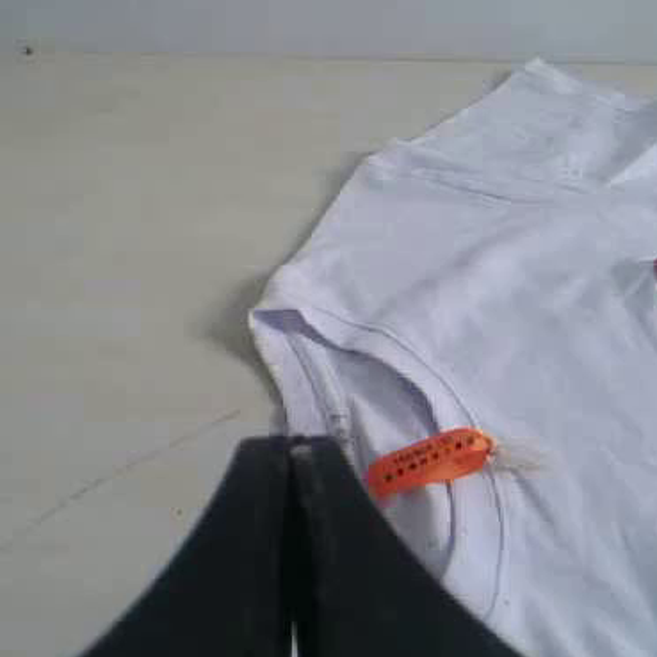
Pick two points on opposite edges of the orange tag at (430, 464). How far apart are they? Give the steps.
True span ≈ 1.7 cm
Opposite edges: (421, 440), (438, 483)
Span in the image = √((438 − 421)² + (483 − 440)²) = 46 px
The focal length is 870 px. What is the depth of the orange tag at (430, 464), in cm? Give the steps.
Depth = focal length × true span ÷ span in the image = 870 × 1.7 ÷ 46 = 32.2 cm
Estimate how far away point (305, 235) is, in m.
0.469
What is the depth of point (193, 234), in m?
0.471
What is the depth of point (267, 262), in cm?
44.8
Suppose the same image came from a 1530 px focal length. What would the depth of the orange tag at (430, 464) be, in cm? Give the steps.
Depth = focal length × true span ÷ span in the image = 1530 × 1.7 ÷ 46 = 56.5 cm
